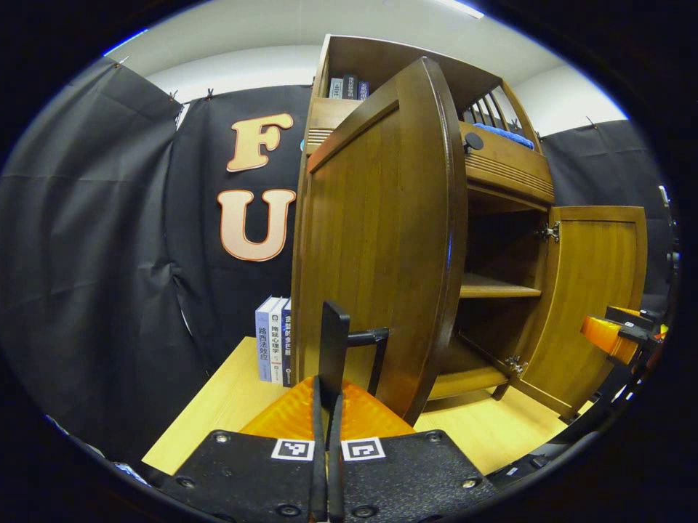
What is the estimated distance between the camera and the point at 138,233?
0.596 m

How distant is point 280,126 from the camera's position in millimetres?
738

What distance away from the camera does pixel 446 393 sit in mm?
344

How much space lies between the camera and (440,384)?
36.2 centimetres

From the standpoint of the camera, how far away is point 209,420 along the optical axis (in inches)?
12.44

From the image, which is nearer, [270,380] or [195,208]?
[270,380]

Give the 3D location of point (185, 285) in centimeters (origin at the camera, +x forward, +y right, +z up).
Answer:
(74.3, -63.3, -10.5)

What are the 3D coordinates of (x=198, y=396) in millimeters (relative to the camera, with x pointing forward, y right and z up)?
(395, -366, -389)

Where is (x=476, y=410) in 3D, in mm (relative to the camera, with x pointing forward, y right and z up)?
(374, 311, -389)

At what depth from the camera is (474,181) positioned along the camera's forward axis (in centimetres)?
30.4

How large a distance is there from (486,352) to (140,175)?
1334 millimetres

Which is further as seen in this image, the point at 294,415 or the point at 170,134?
the point at 170,134

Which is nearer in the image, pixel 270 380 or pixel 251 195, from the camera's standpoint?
pixel 270 380

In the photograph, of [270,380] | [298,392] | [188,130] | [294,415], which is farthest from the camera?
[188,130]

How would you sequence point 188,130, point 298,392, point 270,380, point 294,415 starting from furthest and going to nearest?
point 188,130 > point 270,380 > point 298,392 > point 294,415

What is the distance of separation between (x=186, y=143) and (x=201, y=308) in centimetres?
80.3

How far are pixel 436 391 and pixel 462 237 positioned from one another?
1.285ft

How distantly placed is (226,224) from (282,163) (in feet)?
1.068

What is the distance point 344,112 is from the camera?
0.939 ft

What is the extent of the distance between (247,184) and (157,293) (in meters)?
0.600

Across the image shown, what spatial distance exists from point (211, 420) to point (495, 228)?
880mm

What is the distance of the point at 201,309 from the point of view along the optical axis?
0.764 meters

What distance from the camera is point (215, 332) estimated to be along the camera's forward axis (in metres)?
0.785
